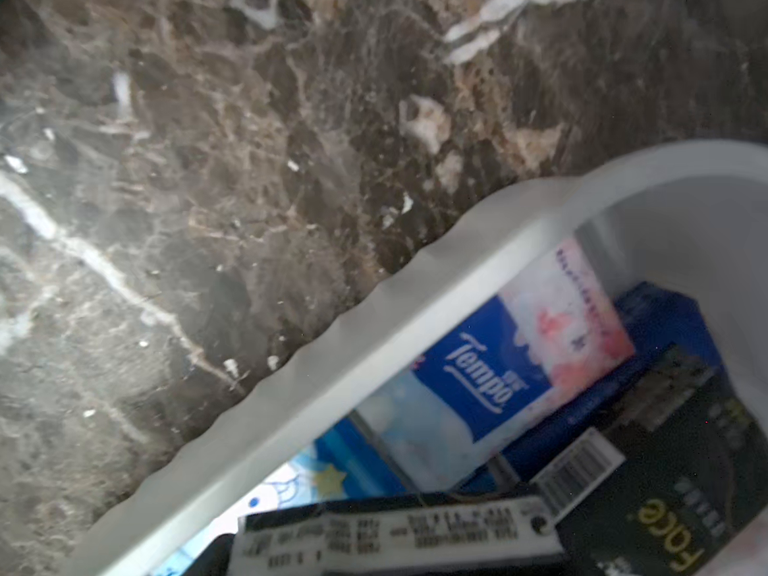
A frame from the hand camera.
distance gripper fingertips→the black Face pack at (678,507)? 7.7 cm
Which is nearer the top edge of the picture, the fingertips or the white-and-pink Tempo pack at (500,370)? The white-and-pink Tempo pack at (500,370)
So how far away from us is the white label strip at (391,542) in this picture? 8.2 cm
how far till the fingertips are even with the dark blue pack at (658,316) 5.7 cm
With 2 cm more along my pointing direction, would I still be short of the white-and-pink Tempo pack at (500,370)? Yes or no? Yes
